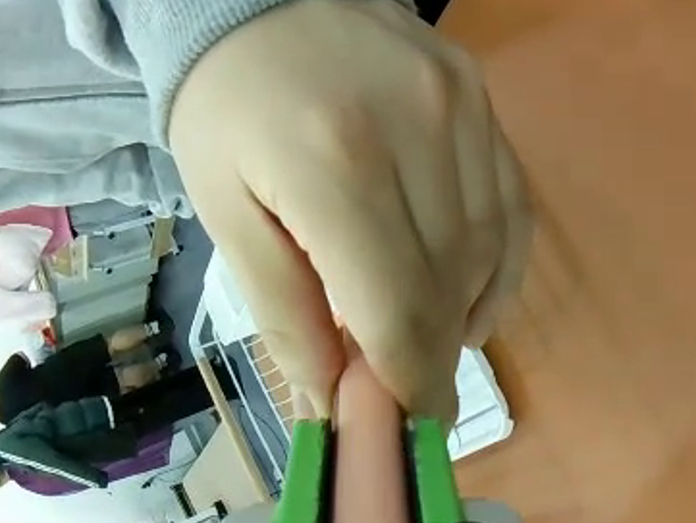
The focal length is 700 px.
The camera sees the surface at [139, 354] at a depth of 515 centimetres.
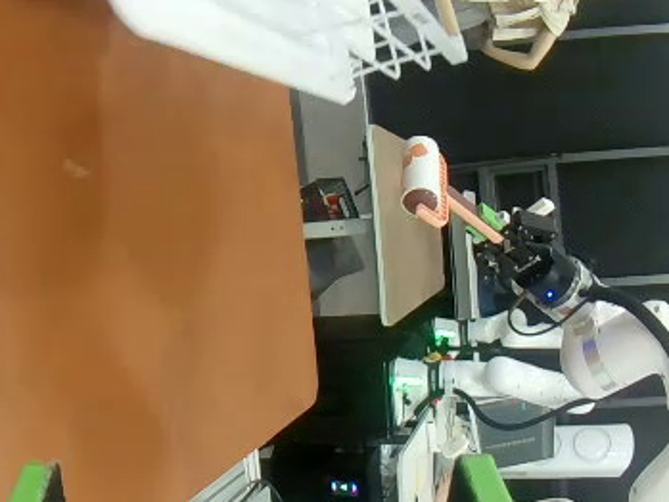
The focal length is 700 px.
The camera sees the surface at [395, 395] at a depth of 208 centimetres.
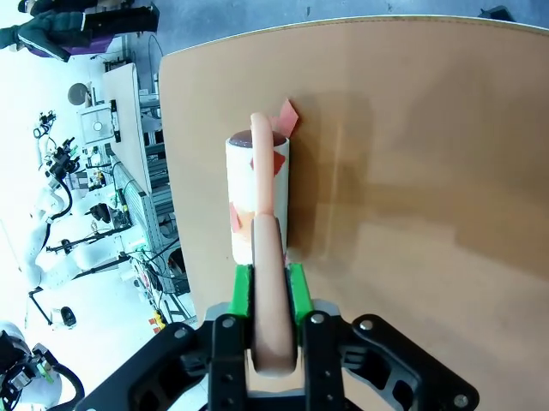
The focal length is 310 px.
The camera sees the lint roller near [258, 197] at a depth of 19 centimetres.
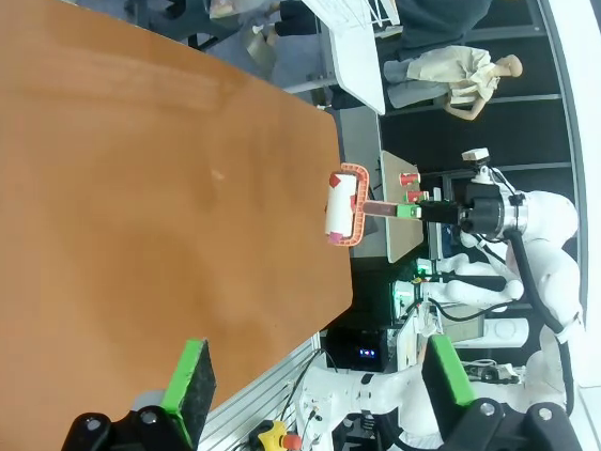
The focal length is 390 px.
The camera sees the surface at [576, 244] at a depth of 307 centimetres.
